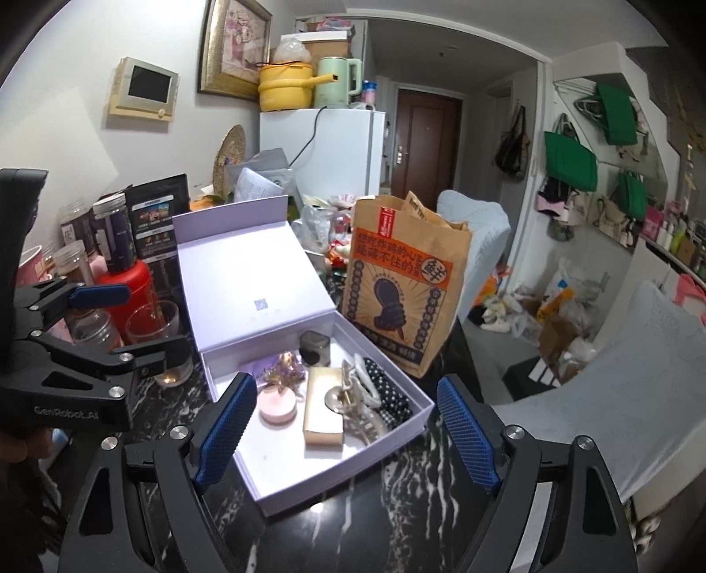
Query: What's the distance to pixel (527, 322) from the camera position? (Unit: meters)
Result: 1.65m
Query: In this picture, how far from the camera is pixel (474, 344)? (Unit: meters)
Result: 1.58m
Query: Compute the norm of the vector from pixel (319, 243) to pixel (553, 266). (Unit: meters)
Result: 1.99m
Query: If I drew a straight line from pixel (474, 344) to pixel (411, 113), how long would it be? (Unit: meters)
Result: 3.18m
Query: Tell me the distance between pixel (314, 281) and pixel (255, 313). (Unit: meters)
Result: 0.12m
